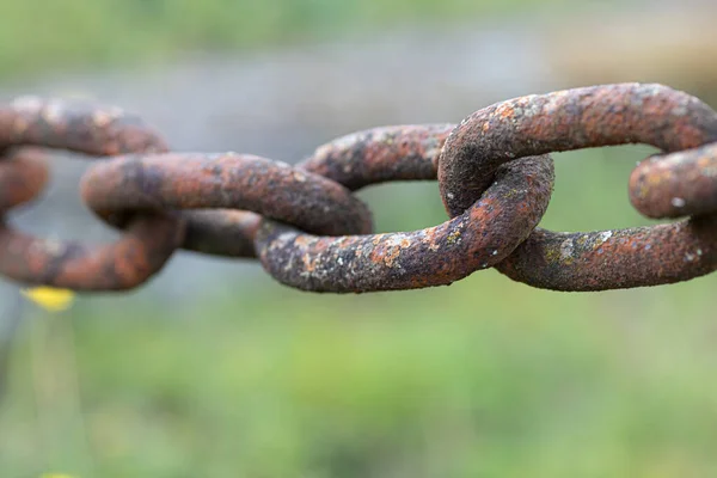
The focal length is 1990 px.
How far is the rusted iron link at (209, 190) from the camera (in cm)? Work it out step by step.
Opposite edges: (82, 198), (368, 211)
Physical size ≈ 5.6 cm
Size in pixels = √((368 - 82)² + (211 - 198)²) = 286 px
Distance from the camera = focal length × physical size / size in pixels = 1990 × 5.6 / 286 = 39.0 cm
